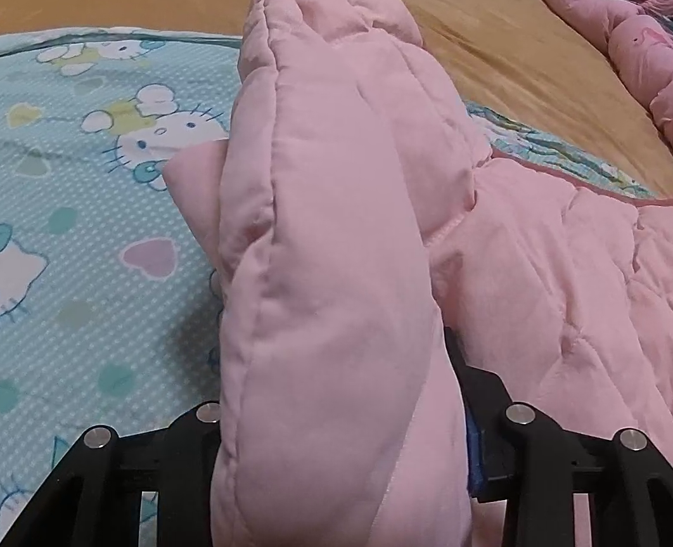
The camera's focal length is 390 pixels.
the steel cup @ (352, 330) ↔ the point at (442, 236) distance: not found
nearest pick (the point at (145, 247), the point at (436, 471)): the point at (436, 471)
